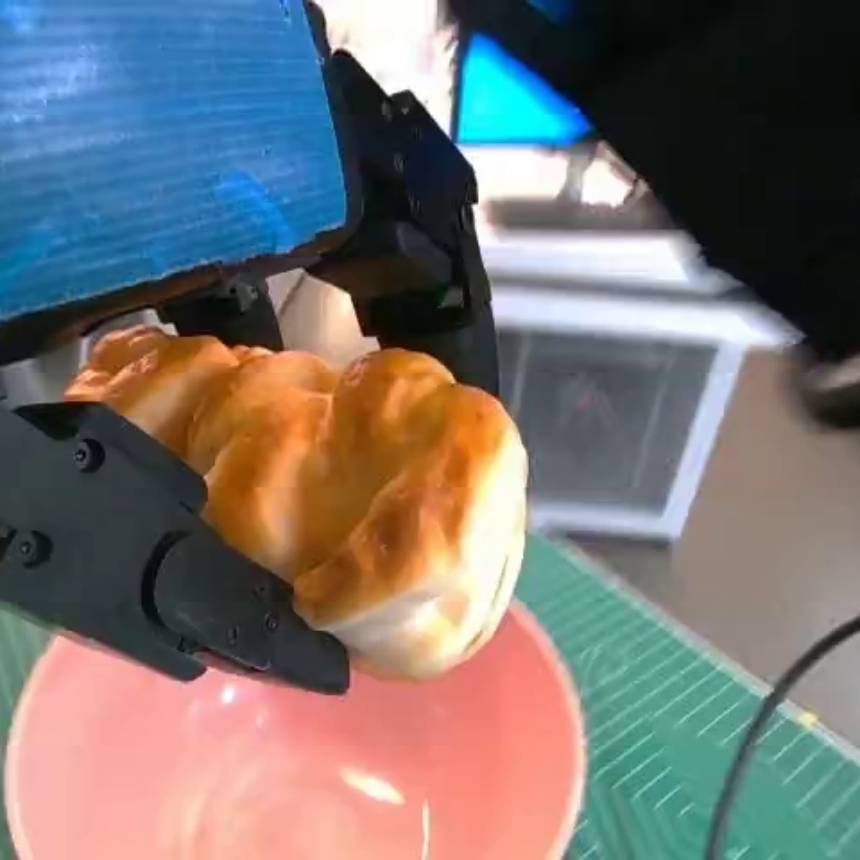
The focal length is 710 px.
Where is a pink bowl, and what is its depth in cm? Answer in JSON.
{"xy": [140, 765], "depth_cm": 27.2}
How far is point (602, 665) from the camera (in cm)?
39.1
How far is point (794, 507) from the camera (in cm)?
171.9
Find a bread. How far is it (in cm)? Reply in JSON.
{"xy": [427, 554], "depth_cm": 11.2}
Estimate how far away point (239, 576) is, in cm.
10.5
